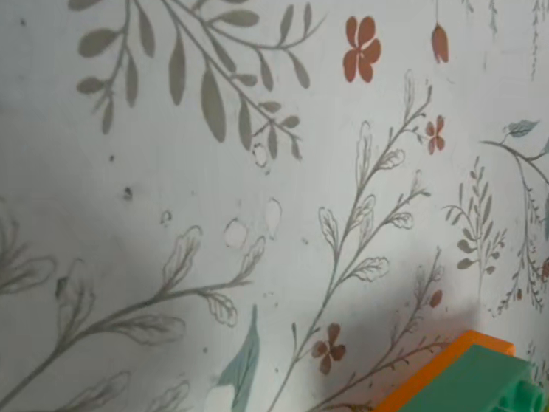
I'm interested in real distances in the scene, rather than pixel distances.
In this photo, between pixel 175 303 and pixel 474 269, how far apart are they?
12.6 centimetres

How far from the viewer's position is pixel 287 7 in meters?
0.12

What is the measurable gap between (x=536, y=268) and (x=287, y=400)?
0.15 meters

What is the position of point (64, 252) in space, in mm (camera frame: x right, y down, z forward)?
(-37, 8, 89)

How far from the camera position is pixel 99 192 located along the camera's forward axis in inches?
3.62

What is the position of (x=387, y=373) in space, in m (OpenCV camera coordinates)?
(0.036, 0.051, 0.156)

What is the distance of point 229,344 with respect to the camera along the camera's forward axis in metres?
0.11

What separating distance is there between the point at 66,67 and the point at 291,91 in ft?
0.17

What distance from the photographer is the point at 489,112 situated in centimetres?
17.9

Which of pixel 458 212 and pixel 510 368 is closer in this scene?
pixel 510 368

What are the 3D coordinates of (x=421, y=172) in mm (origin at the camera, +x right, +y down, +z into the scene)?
(46, -9, 156)

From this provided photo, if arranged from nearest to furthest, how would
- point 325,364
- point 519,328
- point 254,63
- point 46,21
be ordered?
point 46,21 < point 254,63 < point 325,364 < point 519,328

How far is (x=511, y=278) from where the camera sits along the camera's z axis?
20.7 cm

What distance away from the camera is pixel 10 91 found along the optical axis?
0.268 ft

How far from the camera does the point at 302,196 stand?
0.12 meters

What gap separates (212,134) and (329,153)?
0.04 m

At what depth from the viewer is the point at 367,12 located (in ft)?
0.44

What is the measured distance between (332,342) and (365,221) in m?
0.03

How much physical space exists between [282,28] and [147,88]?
1.42 inches

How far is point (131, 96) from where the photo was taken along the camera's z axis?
0.310ft

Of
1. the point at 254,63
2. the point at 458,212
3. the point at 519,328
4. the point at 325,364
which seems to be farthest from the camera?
the point at 519,328

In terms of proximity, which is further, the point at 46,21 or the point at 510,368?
the point at 510,368
